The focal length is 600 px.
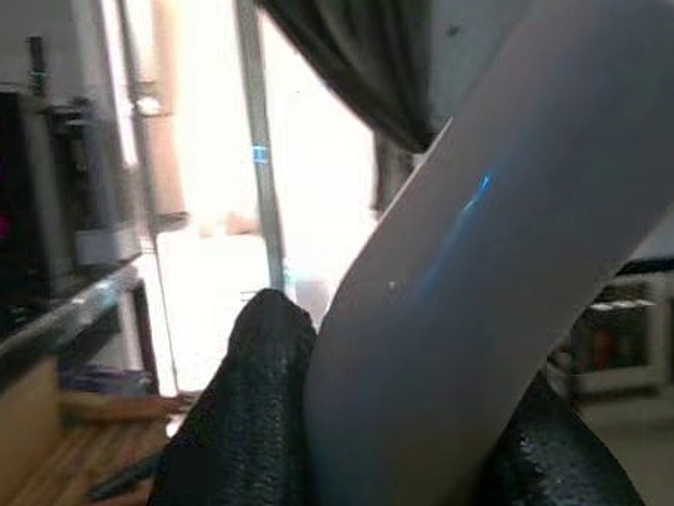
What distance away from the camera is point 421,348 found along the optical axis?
0.062 metres

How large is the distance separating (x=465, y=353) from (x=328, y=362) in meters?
0.015

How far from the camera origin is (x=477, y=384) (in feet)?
0.206

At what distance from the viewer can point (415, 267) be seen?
0.064 meters

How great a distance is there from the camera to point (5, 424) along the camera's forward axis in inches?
36.49

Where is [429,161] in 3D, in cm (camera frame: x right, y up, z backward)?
(1.0, 1.0, -6.8)

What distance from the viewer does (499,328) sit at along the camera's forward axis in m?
0.063

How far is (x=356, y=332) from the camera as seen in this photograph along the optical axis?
0.065 metres

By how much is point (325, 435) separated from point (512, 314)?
0.024 metres

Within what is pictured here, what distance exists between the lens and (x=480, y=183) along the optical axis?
2.50 inches

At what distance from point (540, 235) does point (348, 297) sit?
0.021 meters

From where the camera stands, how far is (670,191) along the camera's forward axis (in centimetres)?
6.5

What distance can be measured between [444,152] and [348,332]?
0.022 meters

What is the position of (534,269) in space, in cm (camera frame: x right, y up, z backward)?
(2.0, -0.2, -6.3)

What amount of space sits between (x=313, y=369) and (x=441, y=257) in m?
0.019

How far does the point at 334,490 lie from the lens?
64mm

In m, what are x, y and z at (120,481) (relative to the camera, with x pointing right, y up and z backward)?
(-0.333, -0.352, -0.891)
